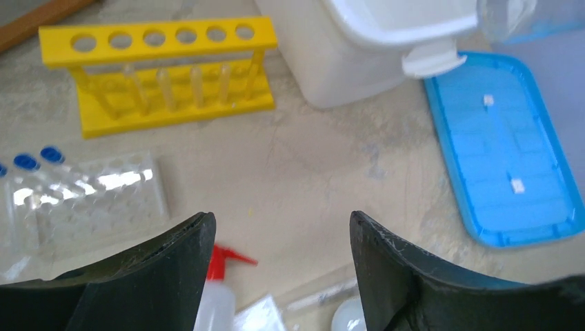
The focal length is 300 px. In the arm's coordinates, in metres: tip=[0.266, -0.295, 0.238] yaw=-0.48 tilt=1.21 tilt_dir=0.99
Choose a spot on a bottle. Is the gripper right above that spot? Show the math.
Bottle: pixel (216, 313)
Spot straight below the gripper: (241, 252)
Gap right in the picture ≈ -0.025 m
Gap up in the picture ≈ -0.060 m
Picture right, in the arm's axes = (cos(yaw), sin(yaw)) = (cos(-0.48), sin(-0.48)) = (0.887, -0.462)
Picture up, in the arm's axes = (-sin(yaw), cos(yaw)) = (0.462, 0.887)
Move = gap right × picture right + gap up × picture up = -0.025 × (0.887, -0.462) + (-0.060) × (0.462, 0.887) = (-0.050, -0.042) m
Target = tip + move = (0.266, -0.295) + (-0.050, -0.042) = (0.216, -0.337) m
Distance to move = √((-0.050)² + (-0.042)²) = 0.065 m
Lined up (within 0.02 m)? 0.065 ≥ 0.02, so no
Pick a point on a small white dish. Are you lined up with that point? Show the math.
Small white dish: pixel (348, 317)
Spot straight below the gripper: (241, 252)
Gap right in the picture ≈ 0.125 m
Gap up in the picture ≈ -0.071 m
Picture right, in the arm's axes = (cos(yaw), sin(yaw)) = (cos(-0.48), sin(-0.48)) = (0.887, -0.462)
Picture up, in the arm's axes = (-sin(yaw), cos(yaw)) = (0.462, 0.887)
Move = gap right × picture right + gap up × picture up = 0.125 × (0.887, -0.462) + (-0.071) × (0.462, 0.887) = (0.078, -0.121) m
Target = tip + move = (0.266, -0.295) + (0.078, -0.121) = (0.344, -0.416) m
Distance to move = √(0.078² + (-0.121)²) = 0.144 m
Lined up (within 0.02 m)? 0.144 ≥ 0.02, so no
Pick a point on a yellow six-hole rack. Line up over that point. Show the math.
Yellow six-hole rack: pixel (139, 108)
Spot straight below the gripper: (241, 252)
Gap right in the picture ≈ -0.133 m
Gap up in the picture ≈ 0.155 m
Picture right, in the arm's axes = (cos(yaw), sin(yaw)) = (cos(-0.48), sin(-0.48)) = (0.887, -0.462)
Picture up, in the arm's axes = (-sin(yaw), cos(yaw)) = (0.462, 0.887)
Move = gap right × picture right + gap up × picture up = -0.133 × (0.887, -0.462) + 0.155 × (0.462, 0.887) = (-0.046, 0.199) m
Target = tip + move = (0.266, -0.295) + (-0.046, 0.199) = (0.220, -0.096) m
Distance to move = √((-0.046)² + 0.199²) = 0.204 m
Lined up before the move (within 0.02 m)? 0.204 ≥ 0.02, so no
